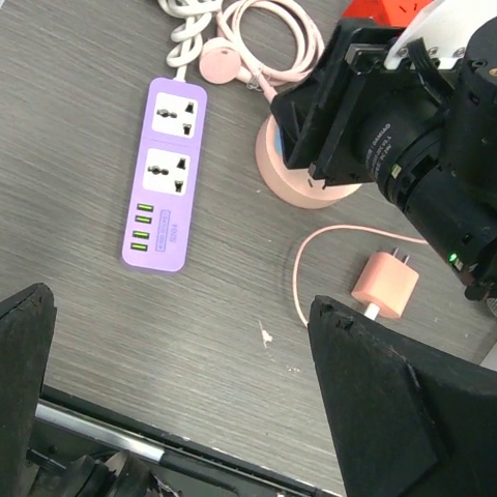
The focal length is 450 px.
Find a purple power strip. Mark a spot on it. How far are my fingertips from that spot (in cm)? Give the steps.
Where the fingertips would meet: pixel (182, 305), depth: about 14.9 cm
Purple power strip: pixel (168, 155), depth: about 35.9 cm
Ahead = object depth - fingertip depth = 35.9 - 14.9 = 21.0 cm
Right of the fingertips: about -1.6 cm
Down from the fingertips: about -9.4 cm
Straight-line distance = sqrt(ahead^2 + right^2 + down^2) = sqrt(21.0^2 + (-1.6)^2 + (-9.4)^2) = 23.1 cm
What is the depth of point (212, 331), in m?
0.37
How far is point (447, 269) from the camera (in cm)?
42.6
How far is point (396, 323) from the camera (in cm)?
40.7
